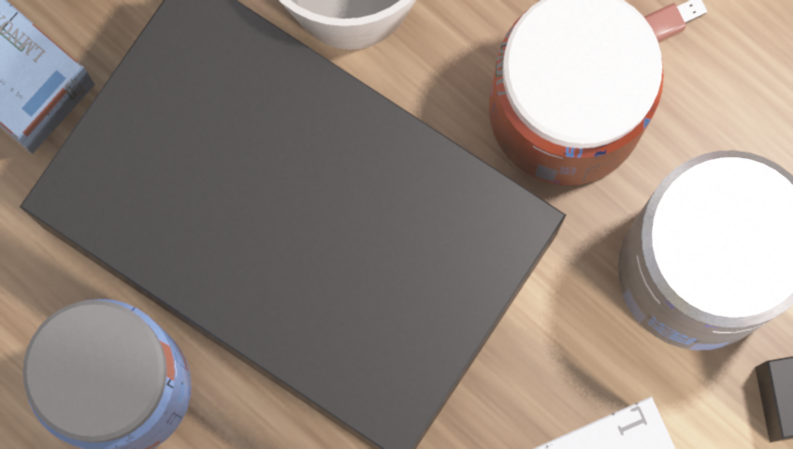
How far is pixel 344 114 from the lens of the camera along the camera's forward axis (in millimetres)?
951

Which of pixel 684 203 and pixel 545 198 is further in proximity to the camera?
pixel 545 198

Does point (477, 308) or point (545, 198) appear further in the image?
point (545, 198)

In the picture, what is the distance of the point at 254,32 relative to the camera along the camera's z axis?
95.7 cm

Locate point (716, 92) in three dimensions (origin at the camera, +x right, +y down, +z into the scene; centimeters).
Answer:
(14.9, -6.2, 101.9)

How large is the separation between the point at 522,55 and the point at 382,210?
0.297 feet

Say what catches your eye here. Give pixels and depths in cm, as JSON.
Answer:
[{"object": "plug", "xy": [674, 18], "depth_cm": 101.4}]

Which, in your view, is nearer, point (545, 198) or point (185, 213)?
point (185, 213)

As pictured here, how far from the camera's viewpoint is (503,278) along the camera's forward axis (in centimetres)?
94.1

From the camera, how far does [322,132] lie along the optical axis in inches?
37.42

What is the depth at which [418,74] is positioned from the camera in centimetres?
102.1

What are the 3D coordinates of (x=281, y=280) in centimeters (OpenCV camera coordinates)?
(-5.0, 2.4, 94.1)

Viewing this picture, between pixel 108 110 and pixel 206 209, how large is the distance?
0.061m

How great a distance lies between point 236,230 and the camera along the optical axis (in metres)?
0.944

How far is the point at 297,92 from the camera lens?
953mm

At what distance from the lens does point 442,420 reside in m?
0.997

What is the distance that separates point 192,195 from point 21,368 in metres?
0.127

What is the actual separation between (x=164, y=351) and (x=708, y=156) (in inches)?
9.52
